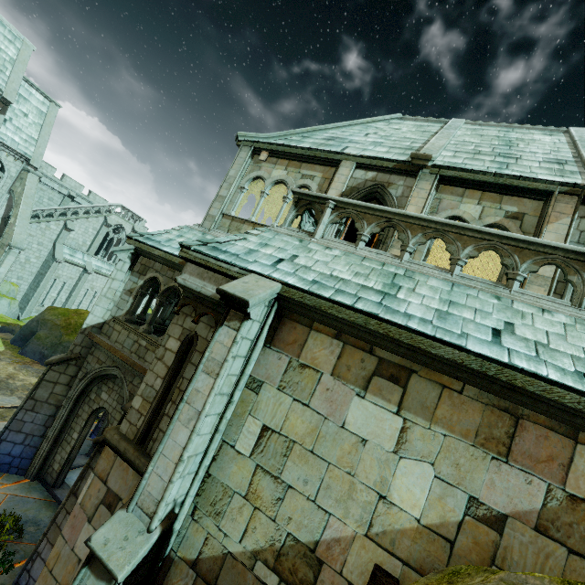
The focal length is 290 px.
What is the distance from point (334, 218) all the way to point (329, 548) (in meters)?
6.19

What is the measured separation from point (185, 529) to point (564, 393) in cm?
622

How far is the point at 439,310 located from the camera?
4.95 meters

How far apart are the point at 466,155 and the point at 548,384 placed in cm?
841

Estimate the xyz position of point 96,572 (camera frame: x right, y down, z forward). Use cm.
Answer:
(-290, 414, 432)

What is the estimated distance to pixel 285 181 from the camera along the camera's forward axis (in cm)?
1074

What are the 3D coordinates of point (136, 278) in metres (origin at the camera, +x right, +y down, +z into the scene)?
(-5.49, -0.50, 10.30)

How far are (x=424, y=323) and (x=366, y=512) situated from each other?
116 inches

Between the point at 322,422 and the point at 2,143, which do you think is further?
the point at 2,143

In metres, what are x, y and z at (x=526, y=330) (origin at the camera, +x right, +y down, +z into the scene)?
(3.65, 0.59, 4.57)

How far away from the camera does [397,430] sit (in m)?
4.51

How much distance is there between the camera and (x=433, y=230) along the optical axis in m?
6.11

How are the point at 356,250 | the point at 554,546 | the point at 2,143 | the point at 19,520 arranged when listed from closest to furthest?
1. the point at 554,546
2. the point at 356,250
3. the point at 19,520
4. the point at 2,143

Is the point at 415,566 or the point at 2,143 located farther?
the point at 2,143

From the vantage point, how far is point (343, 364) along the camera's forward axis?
505 cm

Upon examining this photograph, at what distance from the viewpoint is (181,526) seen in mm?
5152

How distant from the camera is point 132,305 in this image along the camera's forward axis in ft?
33.2

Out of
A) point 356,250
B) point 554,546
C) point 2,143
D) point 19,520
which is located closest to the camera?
point 554,546

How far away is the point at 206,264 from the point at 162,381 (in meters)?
2.65

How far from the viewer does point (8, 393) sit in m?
14.1

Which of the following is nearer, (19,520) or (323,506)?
(323,506)

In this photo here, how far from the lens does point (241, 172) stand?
37.7 ft

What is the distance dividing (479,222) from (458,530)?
7.24 meters
